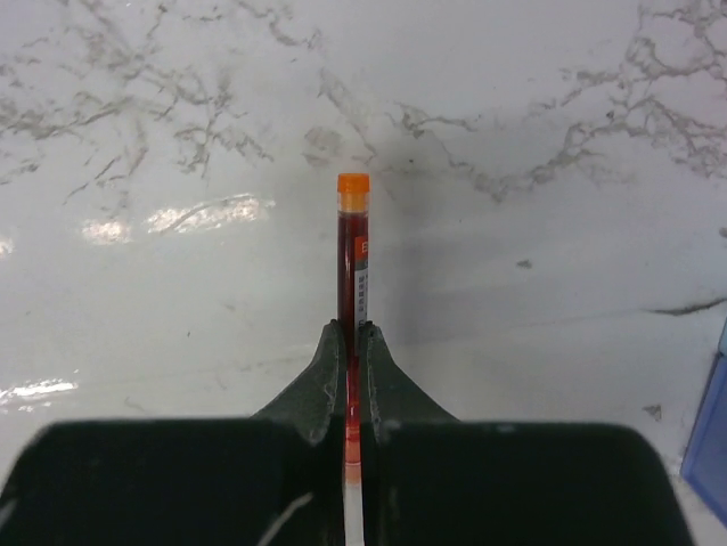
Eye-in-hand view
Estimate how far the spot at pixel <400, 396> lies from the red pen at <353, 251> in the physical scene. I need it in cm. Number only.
5.6
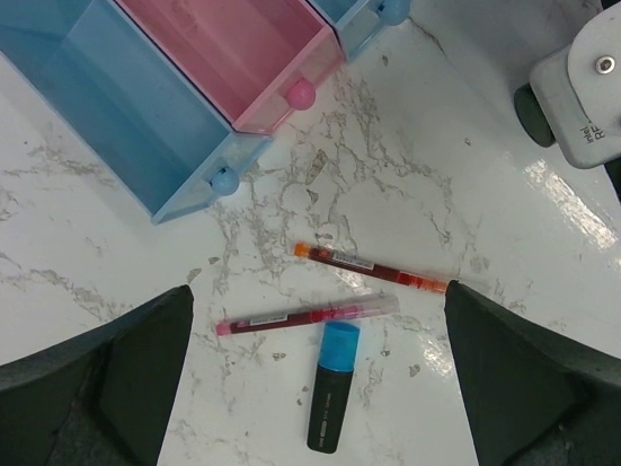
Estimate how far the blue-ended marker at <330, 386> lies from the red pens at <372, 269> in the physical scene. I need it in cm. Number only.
9.3
